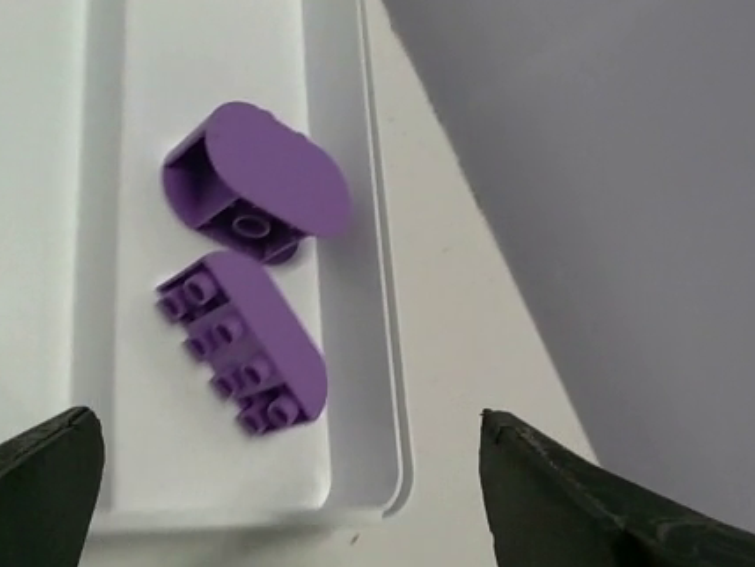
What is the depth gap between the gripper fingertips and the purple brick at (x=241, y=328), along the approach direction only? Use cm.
That'd be 6.1 centimetres.
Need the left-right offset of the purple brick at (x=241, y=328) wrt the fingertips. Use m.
About 0.017 metres left, I think.
